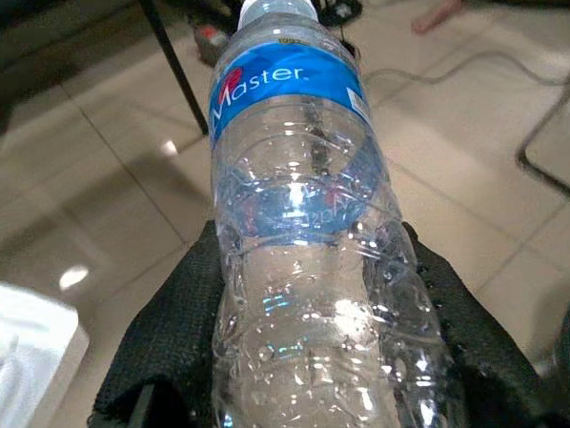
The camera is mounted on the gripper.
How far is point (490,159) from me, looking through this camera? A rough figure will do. approximately 37 in
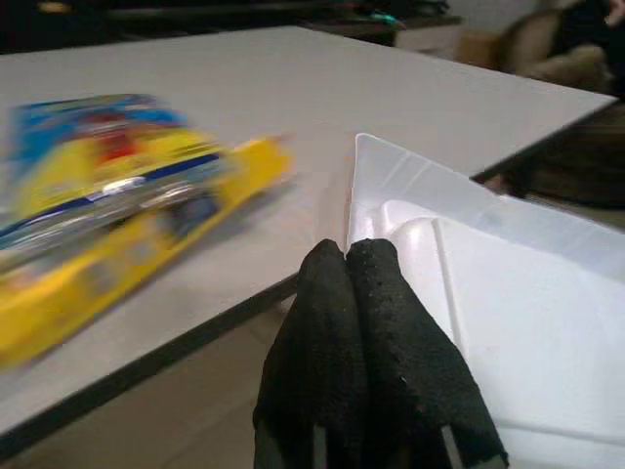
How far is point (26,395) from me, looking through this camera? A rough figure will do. approximately 6 in
